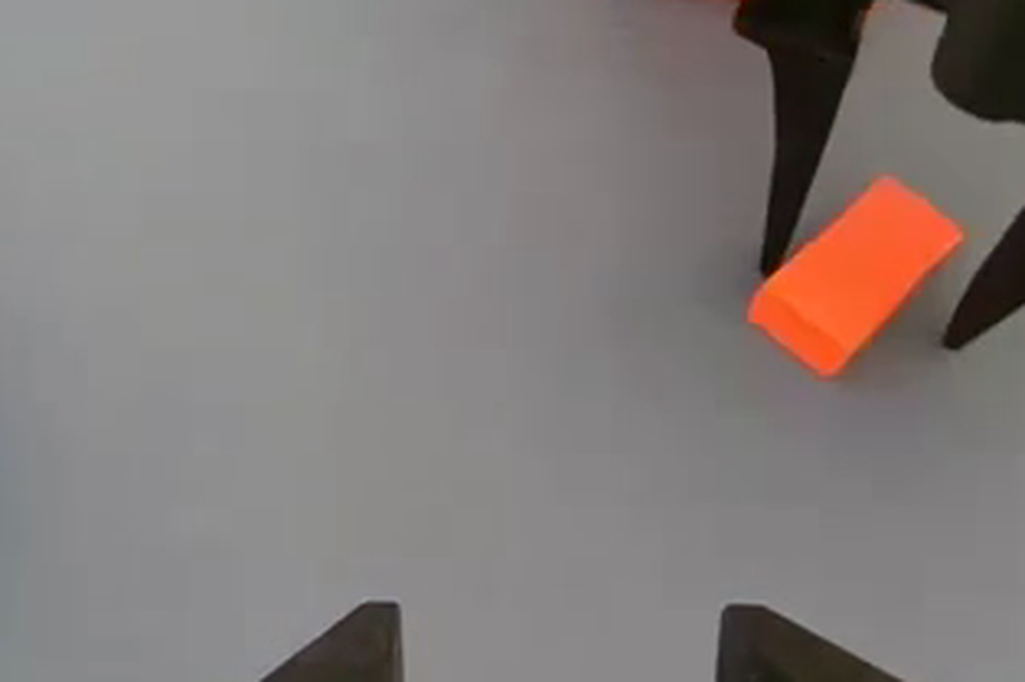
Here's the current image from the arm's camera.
### Would the orange-red block at <827, 301> go between two walls 0.01m apart?
no

